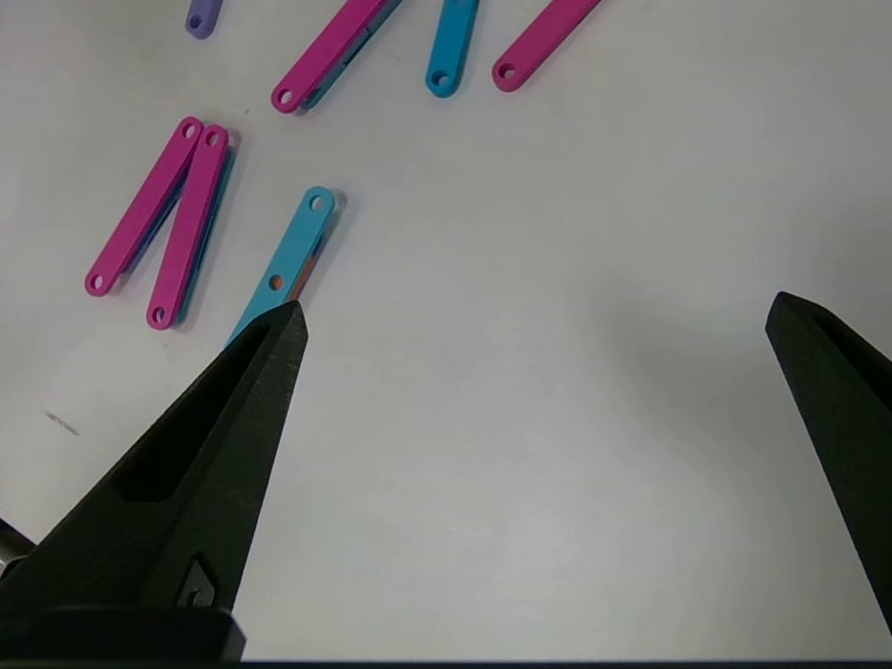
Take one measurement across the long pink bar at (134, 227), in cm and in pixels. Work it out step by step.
Real size ≈ 13.0 cm
Opposite edges: (93, 295), (199, 120)
Apparent size = √((199 − 93)² + (295 − 120)²) = 205 px
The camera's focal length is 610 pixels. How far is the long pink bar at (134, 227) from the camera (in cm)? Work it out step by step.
Depth = focal length × real size / apparent size = 610 × 13.0 / 205 = 38.7 cm
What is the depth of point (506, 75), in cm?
32.7
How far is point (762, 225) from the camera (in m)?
0.28
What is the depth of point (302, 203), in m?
0.34
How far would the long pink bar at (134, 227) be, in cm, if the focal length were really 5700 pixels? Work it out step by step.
Depth = focal length × real size / apparent size = 5700 × 13.0 / 205 = 361.5 cm
